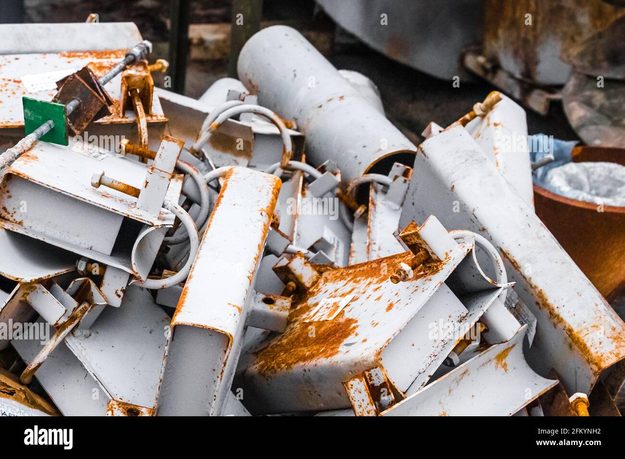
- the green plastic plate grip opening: 6 cm
